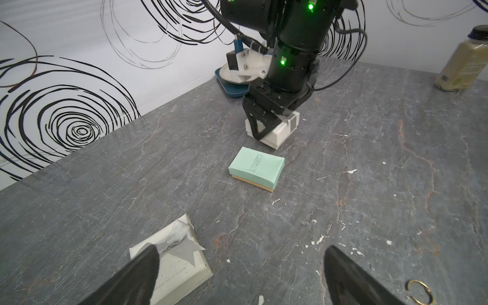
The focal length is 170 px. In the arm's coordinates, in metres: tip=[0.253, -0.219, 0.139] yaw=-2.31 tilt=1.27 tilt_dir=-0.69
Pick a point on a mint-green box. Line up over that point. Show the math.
Mint-green box: pixel (257, 169)
Where the gripper would land: (259, 295)
Offset right in the picture ≈ 0.009 m
Offset up in the picture ≈ 0.146 m
Picture right, in the arm's axes = (cos(yaw), sin(yaw)) = (cos(-2.31), sin(-2.31)) = (-0.674, -0.739)
Picture up, in the arm's axes = (-sin(yaw), cos(yaw)) = (0.739, -0.674)
Move = offset right × picture right + offset up × picture up = 0.009 × (-0.674, -0.739) + 0.146 × (0.739, -0.674) = (0.102, -0.105) m
Goal = tip + move = (0.253, -0.219) + (0.102, -0.105) = (0.355, -0.324) m
Length of the move = √(0.102² + (-0.105)²) = 0.146 m
Lined up before the move (within 0.02 m)? 0.146 ≥ 0.02, so no
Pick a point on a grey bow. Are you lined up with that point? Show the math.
Grey bow: pixel (186, 250)
Where the gripper would land: (259, 295)
Offset right in the picture ≈ -0.078 m
Offset up in the picture ≈ 0.035 m
Picture right, in the arm's axes = (cos(yaw), sin(yaw)) = (cos(-2.31), sin(-2.31)) = (-0.674, -0.739)
Picture up, in the arm's axes = (-sin(yaw), cos(yaw)) = (0.739, -0.674)
Move = offset right × picture right + offset up × picture up = -0.078 × (-0.674, -0.739) + 0.035 × (0.739, -0.674) = (0.078, 0.034) m
Goal = tip + move = (0.253, -0.219) + (0.078, 0.034) = (0.331, -0.185) m
Length of the move = √(0.078² + 0.034²) = 0.085 m
Lined up (within 0.02 m)? 0.085 ≥ 0.02, so no
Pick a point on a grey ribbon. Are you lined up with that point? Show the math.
Grey ribbon: pixel (293, 122)
Where the gripper would land: (259, 295)
Offset right in the picture ≈ 0.082 m
Offset up in the picture ≈ 0.235 m
Picture right, in the arm's axes = (cos(yaw), sin(yaw)) = (cos(-2.31), sin(-2.31)) = (-0.674, -0.739)
Picture up, in the arm's axes = (-sin(yaw), cos(yaw)) = (0.739, -0.674)
Move = offset right × picture right + offset up × picture up = 0.082 × (-0.674, -0.739) + 0.235 × (0.739, -0.674) = (0.118, -0.219) m
Goal = tip + move = (0.253, -0.219) + (0.118, -0.219) = (0.371, -0.438) m
Length of the move = √(0.118² + (-0.219)²) = 0.249 m
Lined up (within 0.02 m)? 0.249 ≥ 0.02, so no
